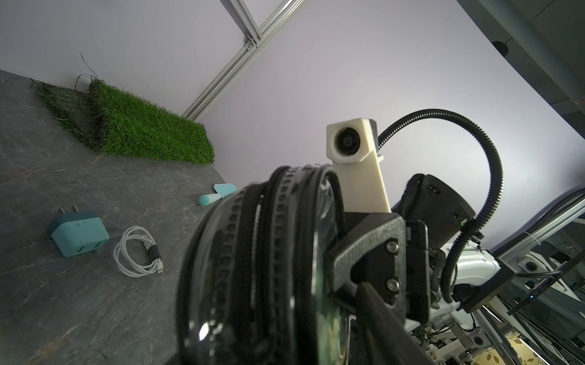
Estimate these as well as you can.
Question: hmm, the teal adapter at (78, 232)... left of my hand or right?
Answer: Left

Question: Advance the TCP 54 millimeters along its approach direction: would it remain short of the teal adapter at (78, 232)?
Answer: Yep

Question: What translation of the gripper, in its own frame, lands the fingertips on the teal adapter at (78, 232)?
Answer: Left by 266 millimeters / down by 79 millimeters / forward by 135 millimeters

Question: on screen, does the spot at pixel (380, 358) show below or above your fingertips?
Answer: Below

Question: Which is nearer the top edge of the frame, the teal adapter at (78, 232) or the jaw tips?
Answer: The teal adapter at (78, 232)

